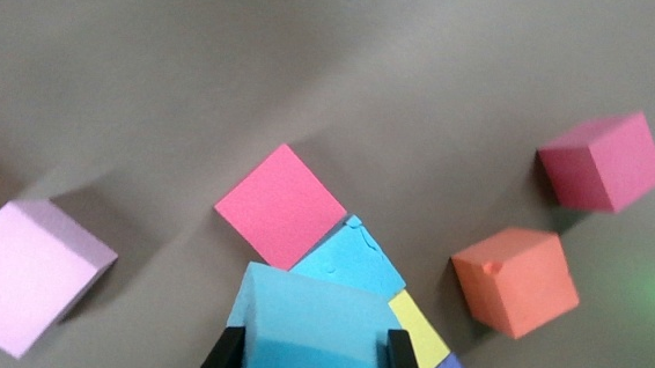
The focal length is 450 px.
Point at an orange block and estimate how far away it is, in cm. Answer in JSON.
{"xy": [516, 281], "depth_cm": 32.9}
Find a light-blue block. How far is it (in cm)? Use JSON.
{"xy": [348, 258], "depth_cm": 29.1}
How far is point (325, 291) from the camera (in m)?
0.178
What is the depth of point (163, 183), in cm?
31.7
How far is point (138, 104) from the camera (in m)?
0.311
